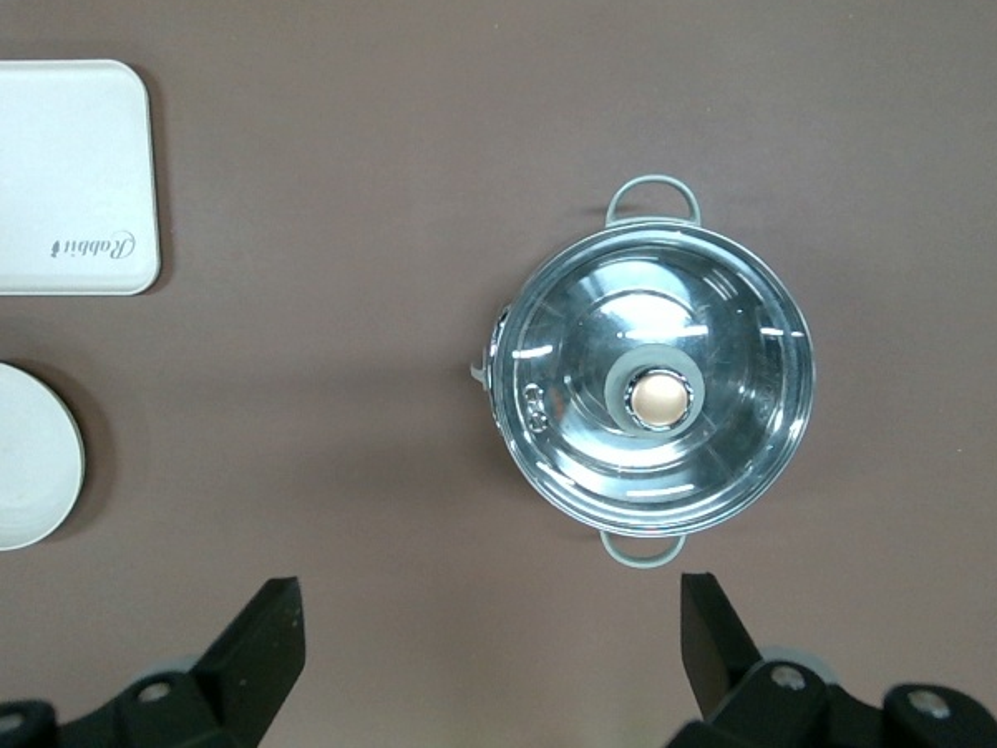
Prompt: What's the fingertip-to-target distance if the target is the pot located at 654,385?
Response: 28.7 cm

